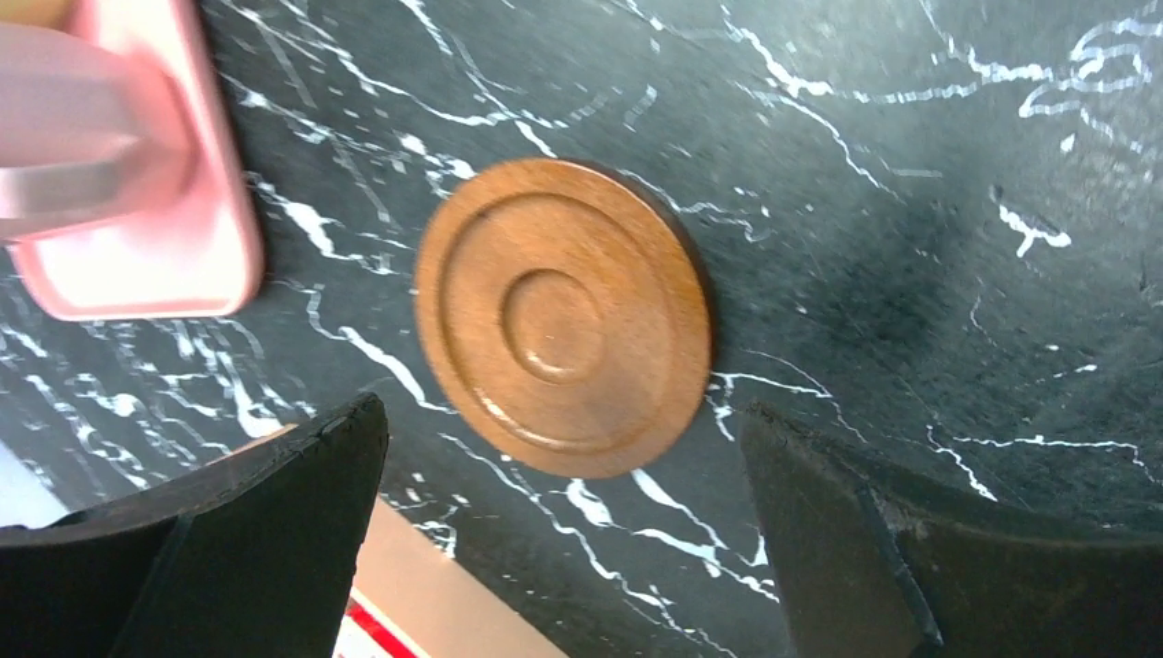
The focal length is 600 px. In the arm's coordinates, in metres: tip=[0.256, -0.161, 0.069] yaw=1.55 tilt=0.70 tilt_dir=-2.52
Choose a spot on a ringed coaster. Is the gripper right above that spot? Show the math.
Ringed coaster: at (562, 314)
Spot straight below the gripper: (628, 349)
Error right in the image: about -0.024 m
Error up in the image: about 0.008 m
Image right, in the arm's axes = (cos(yaw), sin(yaw)) = (cos(1.55), sin(1.55)) = (0.021, 1.000)
Image up, in the arm's axes = (-sin(yaw), cos(yaw)) = (-1.000, 0.021)
Move = error right * image right + error up * image up = -0.024 * (0.021, 1.000) + 0.008 * (-1.000, 0.021) = (-0.009, -0.024) m
Target = tip + move = (0.256, -0.161) + (-0.009, -0.024) = (0.247, -0.185) m
Length of the move = sqrt((-0.009)^2 + (-0.024)^2) = 0.026 m
Lined up (within 0.02 m)? 0.026 >= 0.02, so no
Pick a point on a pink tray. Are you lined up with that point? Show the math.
Pink tray: at (168, 263)
Spot straight below the gripper: (628, 349)
Error right in the image: about -0.254 m
Error up in the image: about 0.003 m
Image right, in the arm's axes = (cos(yaw), sin(yaw)) = (cos(1.55), sin(1.55)) = (0.021, 1.000)
Image up, in the arm's axes = (-sin(yaw), cos(yaw)) = (-1.000, 0.021)
Move = error right * image right + error up * image up = -0.254 * (0.021, 1.000) + 0.003 * (-1.000, 0.021) = (-0.008, -0.254) m
Target = tip + move = (0.256, -0.161) + (-0.008, -0.254) = (0.248, -0.415) m
Length of the move = sqrt((-0.008)^2 + (-0.254)^2) = 0.254 m
Lined up (within 0.02 m)? 0.254 >= 0.02, so no
